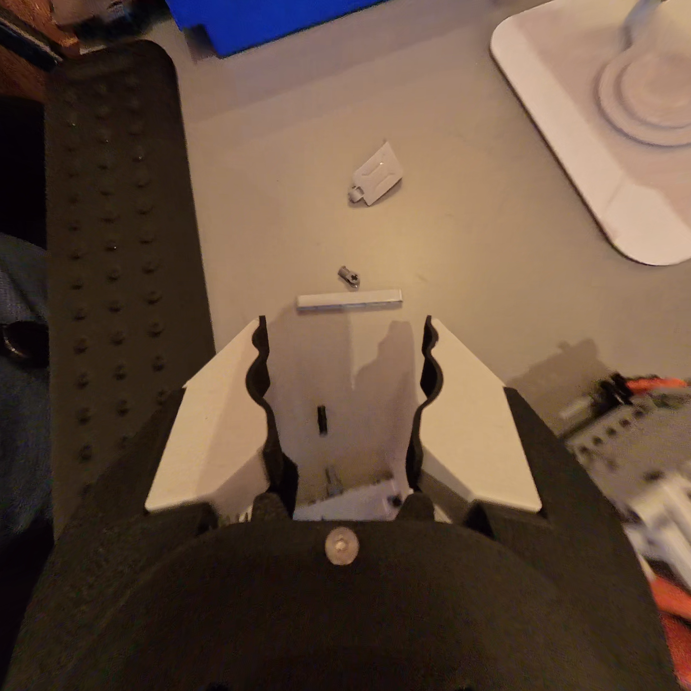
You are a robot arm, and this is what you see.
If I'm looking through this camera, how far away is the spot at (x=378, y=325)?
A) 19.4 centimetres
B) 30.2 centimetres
A) 19.4 centimetres
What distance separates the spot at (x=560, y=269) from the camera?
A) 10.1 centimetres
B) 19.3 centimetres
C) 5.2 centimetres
B) 19.3 centimetres
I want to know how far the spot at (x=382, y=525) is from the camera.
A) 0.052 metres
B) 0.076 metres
A) 0.052 metres
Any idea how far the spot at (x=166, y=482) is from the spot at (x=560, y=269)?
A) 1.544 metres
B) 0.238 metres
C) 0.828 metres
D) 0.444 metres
B) 0.238 metres
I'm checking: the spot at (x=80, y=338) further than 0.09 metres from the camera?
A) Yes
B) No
A) Yes
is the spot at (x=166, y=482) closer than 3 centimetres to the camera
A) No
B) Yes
A) No
